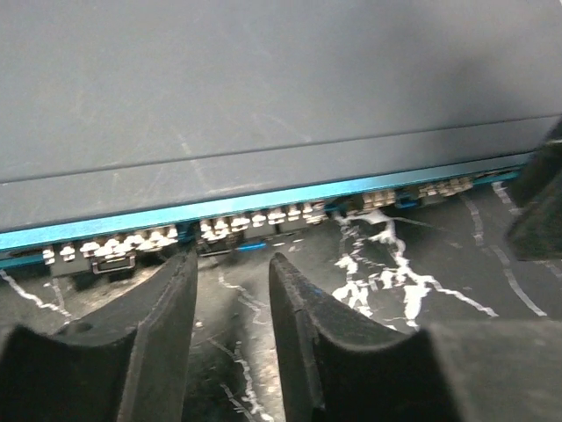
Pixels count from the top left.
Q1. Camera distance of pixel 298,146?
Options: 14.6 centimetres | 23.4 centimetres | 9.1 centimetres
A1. 14.6 centimetres

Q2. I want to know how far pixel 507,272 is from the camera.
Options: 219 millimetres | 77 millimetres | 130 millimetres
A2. 219 millimetres

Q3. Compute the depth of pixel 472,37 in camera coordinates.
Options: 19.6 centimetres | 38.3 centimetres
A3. 19.6 centimetres

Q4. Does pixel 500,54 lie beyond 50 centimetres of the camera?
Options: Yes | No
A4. No

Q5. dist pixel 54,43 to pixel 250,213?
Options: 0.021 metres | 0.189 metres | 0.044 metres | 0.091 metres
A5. 0.091 metres

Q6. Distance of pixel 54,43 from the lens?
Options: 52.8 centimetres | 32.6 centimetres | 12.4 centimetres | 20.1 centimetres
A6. 12.4 centimetres

